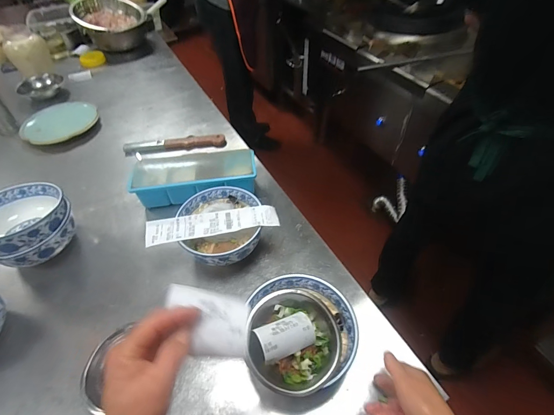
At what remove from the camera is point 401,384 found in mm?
373

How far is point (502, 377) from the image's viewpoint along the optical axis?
1.057 meters

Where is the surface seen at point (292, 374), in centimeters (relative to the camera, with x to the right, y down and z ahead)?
(2.1, 22.5, 42.1)

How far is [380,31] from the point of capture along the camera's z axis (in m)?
1.435

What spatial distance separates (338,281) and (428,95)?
2.615 ft

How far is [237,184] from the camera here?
28.03 inches

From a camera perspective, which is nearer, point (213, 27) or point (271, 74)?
point (213, 27)

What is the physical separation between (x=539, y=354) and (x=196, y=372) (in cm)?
110.6

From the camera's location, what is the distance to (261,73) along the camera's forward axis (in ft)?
6.987

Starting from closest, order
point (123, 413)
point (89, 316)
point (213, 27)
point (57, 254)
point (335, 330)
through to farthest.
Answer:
point (123, 413), point (335, 330), point (89, 316), point (57, 254), point (213, 27)

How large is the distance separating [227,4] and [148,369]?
1.539 meters

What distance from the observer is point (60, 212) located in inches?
24.09

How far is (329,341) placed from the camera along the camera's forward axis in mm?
444

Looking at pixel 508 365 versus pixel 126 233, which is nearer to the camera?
pixel 126 233

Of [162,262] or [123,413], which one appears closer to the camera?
[123,413]

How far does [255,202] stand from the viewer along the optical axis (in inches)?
24.97

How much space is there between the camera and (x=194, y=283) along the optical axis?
2.010 ft

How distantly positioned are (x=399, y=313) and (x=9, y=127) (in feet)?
4.679

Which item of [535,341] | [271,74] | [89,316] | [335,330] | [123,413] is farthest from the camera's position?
[271,74]

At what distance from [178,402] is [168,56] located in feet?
4.017

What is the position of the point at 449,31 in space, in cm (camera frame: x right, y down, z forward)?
(74.6, -75.8, 135.6)

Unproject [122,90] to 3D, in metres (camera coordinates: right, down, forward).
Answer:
(-0.543, -0.411, 1.103)

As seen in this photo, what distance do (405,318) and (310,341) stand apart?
900mm
